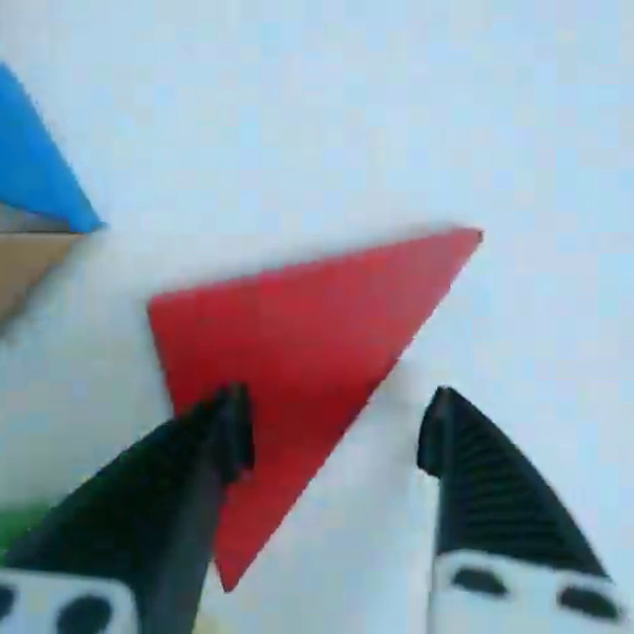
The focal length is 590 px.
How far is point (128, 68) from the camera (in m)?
0.110
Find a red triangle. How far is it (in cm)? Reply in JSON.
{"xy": [309, 350], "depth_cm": 12.5}
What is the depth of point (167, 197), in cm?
11.6
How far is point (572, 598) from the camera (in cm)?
7.3
